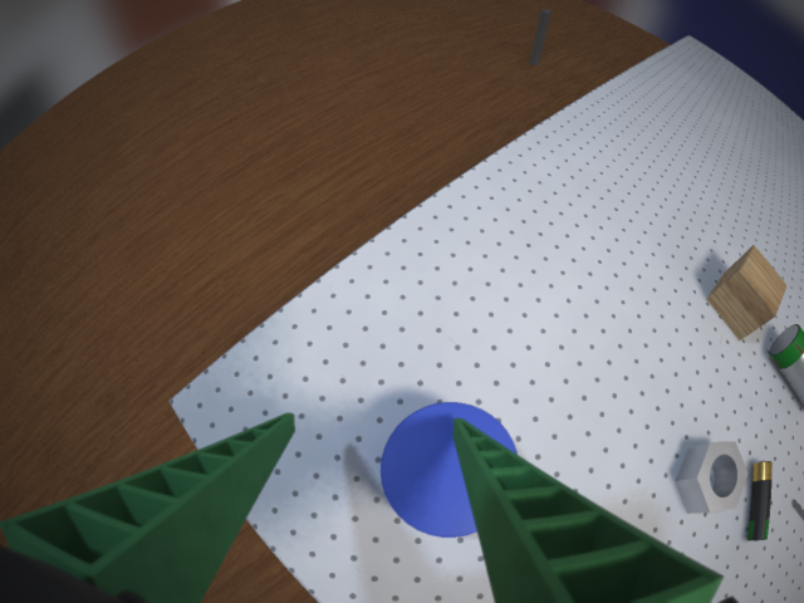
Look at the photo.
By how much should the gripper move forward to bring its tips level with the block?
42 mm
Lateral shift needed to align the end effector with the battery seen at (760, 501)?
right: 227 mm
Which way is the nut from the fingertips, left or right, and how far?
right: 196 mm
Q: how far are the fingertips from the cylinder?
28 mm
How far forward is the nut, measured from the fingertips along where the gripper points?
10 mm
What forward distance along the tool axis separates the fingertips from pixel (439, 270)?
87 mm
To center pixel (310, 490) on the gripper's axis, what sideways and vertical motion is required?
left: 32 mm and down: 44 mm
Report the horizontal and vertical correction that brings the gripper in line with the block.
right: 236 mm and up: 49 mm
